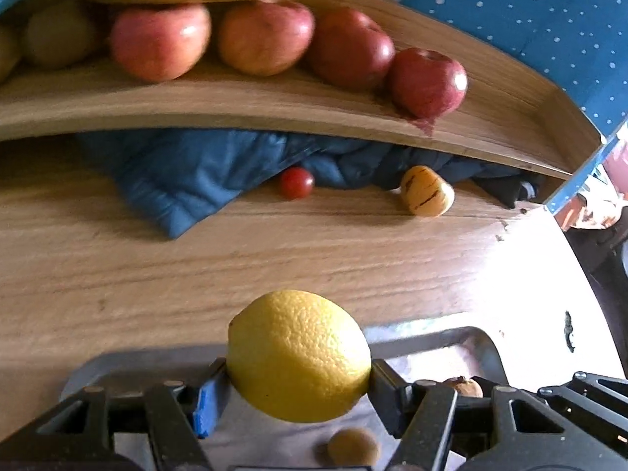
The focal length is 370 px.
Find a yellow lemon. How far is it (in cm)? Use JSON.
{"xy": [299, 356], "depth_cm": 12.4}
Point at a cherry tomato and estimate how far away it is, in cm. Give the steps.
Position in the image: (296, 182)
Endpoints: (279, 186), (313, 179)
Size in the image = sqrt((313 - 279)^2 + (186 - 179)^2) = 35 px
Real size ≈ 2.7 cm
Distance = focal length * real size / size in the image = 370 * 2.7 / 35 = 28.5 cm
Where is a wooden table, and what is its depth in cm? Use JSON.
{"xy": [97, 256], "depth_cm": 20.4}
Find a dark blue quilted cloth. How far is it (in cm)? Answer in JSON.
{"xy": [196, 171], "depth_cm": 22.0}
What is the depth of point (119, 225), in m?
0.22
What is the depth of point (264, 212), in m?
0.26
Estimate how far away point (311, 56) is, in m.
0.24
